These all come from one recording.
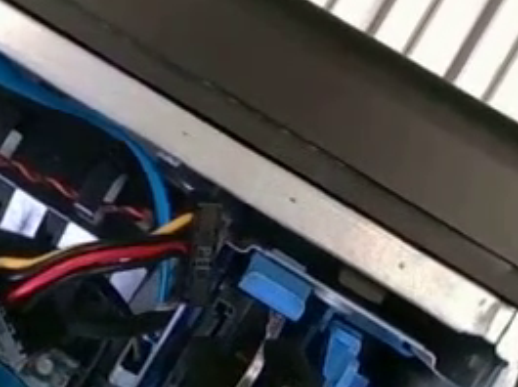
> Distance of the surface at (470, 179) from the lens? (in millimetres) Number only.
175
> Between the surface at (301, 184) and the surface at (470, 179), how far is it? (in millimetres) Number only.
37
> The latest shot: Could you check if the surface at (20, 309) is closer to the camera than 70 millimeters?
no
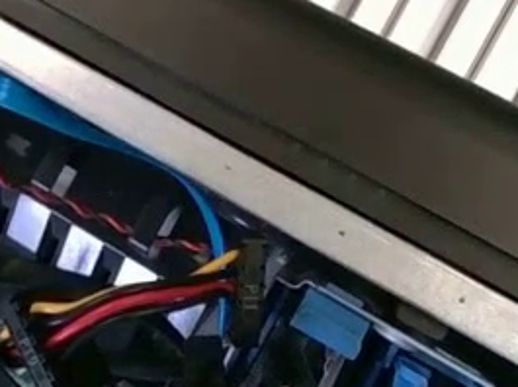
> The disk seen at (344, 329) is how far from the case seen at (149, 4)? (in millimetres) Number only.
86
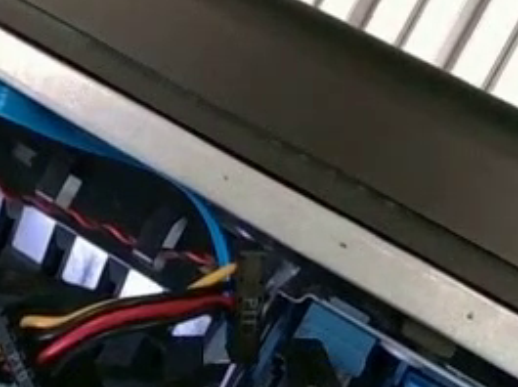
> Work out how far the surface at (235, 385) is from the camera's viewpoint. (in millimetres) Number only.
186
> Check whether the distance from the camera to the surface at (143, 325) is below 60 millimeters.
no
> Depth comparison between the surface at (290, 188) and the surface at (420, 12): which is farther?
surface at (420, 12)
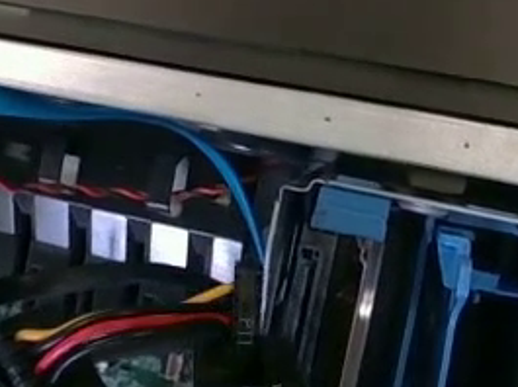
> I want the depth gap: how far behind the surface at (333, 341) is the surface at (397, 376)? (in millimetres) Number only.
31
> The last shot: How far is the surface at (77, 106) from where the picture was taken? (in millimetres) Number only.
191
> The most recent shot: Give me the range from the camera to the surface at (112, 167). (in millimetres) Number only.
239
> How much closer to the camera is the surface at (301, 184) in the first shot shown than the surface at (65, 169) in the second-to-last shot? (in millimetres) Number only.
60
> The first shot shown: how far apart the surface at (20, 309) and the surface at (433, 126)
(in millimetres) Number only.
97
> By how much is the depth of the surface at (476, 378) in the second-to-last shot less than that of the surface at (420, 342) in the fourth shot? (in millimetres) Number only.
46
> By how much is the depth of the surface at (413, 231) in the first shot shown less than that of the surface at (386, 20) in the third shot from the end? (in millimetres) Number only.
169
